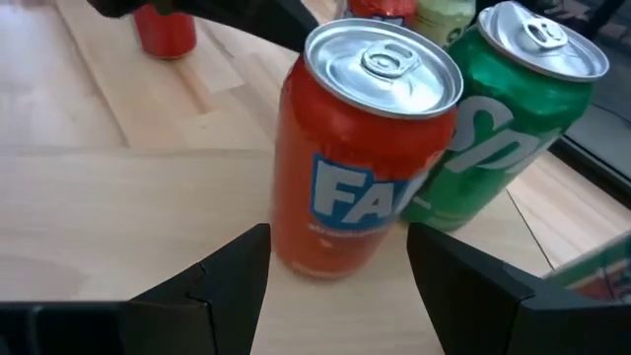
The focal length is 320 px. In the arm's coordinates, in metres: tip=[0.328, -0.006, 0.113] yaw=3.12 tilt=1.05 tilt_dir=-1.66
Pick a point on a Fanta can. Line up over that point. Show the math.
Fanta can: at (360, 148)
Going straight down, the gripper lands at: (314, 310)
Error right in the picture ≈ 0.001 m
Error up in the picture ≈ 0.016 m
Picture right, in the arm's axes = (cos(yaw), sin(yaw)) = (cos(3.12), sin(3.12)) = (-1.000, 0.022)
Picture up, in the arm's axes = (-sin(yaw), cos(yaw)) = (-0.022, -1.000)
Move = error right × picture right + error up × picture up = 0.001 × (-1.000, 0.022) + 0.016 × (-0.022, -1.000) = (-0.001, -0.016) m
Goal = tip + move = (0.328, -0.006) + (-0.001, -0.016) = (0.327, -0.022) m
Length of the move = √((-0.001)² + (-0.016)²) = 0.016 m
Lined up before the move (within 0.02 m)? 0.016 < 0.02, so yes
